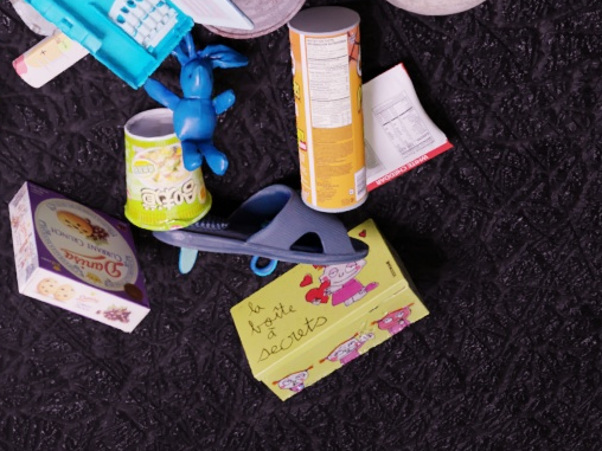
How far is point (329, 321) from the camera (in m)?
1.309
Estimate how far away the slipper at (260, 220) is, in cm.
125.9
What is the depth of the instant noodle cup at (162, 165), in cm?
119.1
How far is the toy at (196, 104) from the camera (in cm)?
112.9
